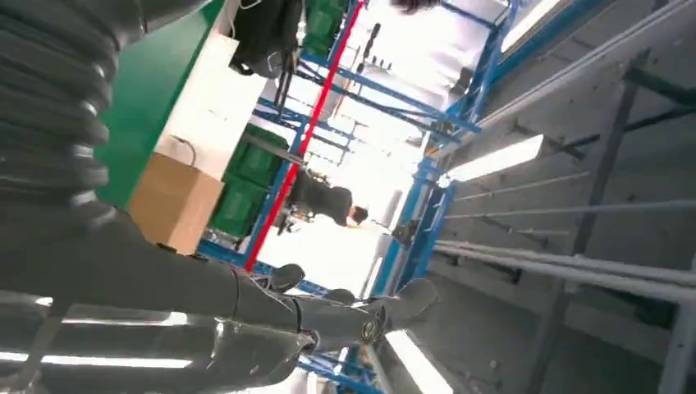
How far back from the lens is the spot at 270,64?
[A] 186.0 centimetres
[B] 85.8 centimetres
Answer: B
